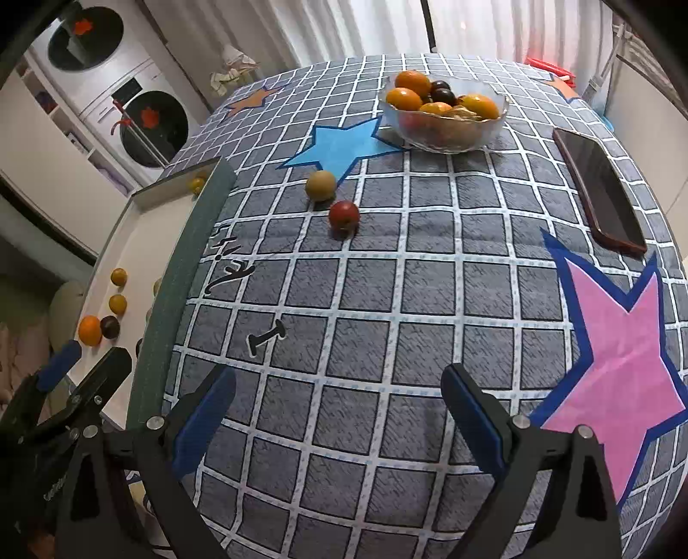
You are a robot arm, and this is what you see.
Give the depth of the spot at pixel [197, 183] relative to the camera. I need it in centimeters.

26.6 centimetres.

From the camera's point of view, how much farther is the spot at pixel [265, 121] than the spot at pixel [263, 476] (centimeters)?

19.7 centimetres.

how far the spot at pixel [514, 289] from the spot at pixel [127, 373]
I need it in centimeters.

24.4 centimetres.

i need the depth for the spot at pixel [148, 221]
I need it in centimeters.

30.0 centimetres.

